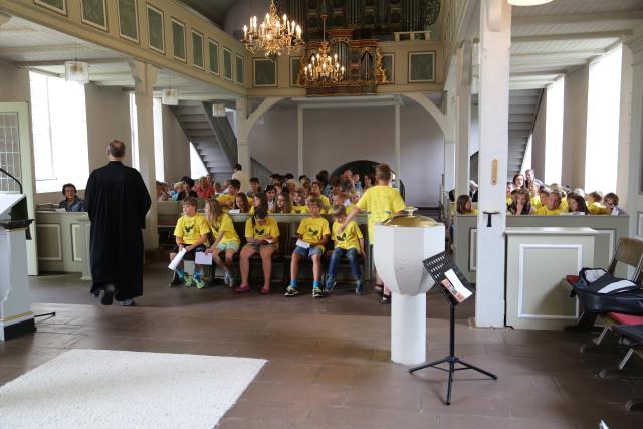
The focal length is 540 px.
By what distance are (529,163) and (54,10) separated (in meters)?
15.2

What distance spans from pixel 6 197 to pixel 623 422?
512 cm

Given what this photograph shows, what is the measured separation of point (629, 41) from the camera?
25.1 ft

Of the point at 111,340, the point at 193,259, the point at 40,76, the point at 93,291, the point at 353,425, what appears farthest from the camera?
the point at 40,76

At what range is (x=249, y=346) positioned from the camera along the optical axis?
4.60 meters

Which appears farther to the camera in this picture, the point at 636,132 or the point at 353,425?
the point at 636,132

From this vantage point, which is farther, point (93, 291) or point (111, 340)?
point (93, 291)

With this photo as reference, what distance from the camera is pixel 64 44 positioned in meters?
8.91

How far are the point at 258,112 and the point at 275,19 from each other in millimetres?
5766

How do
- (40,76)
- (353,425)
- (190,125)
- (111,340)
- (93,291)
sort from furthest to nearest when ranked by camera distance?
(190,125)
(40,76)
(93,291)
(111,340)
(353,425)

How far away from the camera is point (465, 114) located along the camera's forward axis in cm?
905

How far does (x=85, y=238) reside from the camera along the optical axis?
775 cm

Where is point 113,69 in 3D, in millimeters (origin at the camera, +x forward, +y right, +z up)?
(10859, -4155, 2884)

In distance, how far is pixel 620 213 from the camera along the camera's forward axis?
23.2ft

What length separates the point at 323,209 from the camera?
7695 millimetres

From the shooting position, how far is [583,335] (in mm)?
4777

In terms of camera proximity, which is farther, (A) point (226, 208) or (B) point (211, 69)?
(B) point (211, 69)

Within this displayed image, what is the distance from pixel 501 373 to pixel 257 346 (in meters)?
1.96

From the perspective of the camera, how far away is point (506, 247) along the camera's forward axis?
16.3ft

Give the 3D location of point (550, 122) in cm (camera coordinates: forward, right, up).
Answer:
(1555, 652, 264)

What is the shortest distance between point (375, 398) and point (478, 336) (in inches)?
64.3

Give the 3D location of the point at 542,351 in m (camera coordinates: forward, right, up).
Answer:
(4.40, 1.78, -1.10)

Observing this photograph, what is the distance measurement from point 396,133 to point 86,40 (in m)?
9.39
